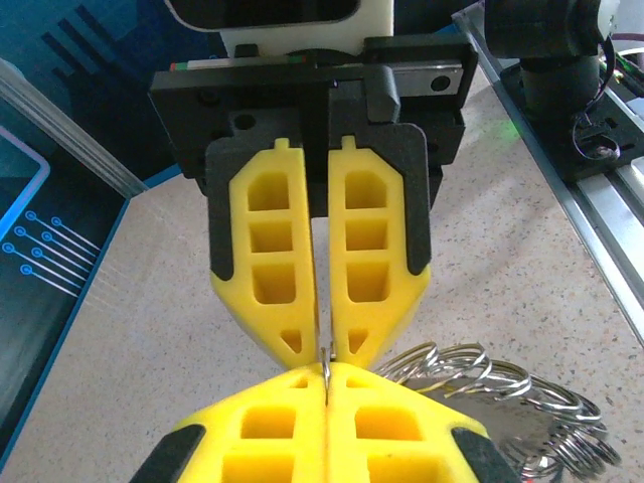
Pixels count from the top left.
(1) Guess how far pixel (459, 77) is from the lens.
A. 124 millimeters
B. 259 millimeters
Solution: A. 124 millimeters
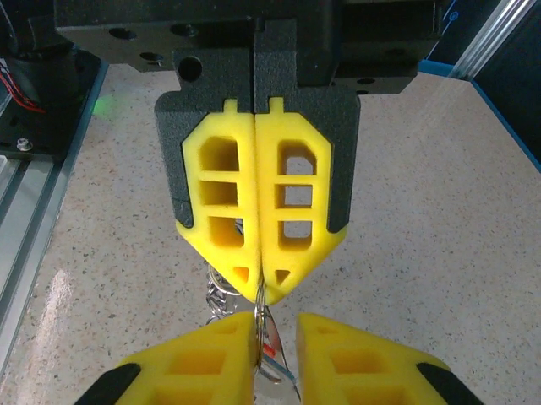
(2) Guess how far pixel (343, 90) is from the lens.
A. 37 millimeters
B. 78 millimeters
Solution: B. 78 millimeters
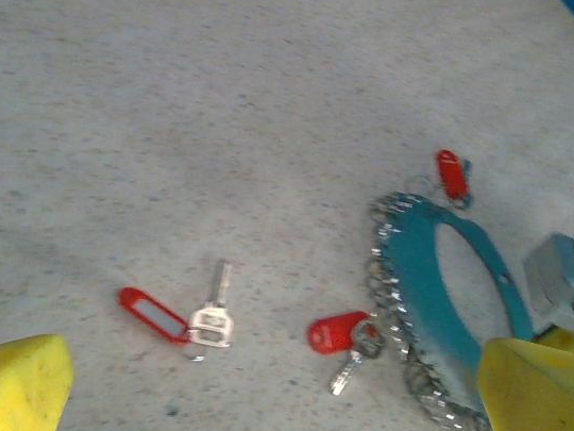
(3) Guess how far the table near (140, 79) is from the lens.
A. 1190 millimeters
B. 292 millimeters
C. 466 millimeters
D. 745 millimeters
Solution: B. 292 millimeters
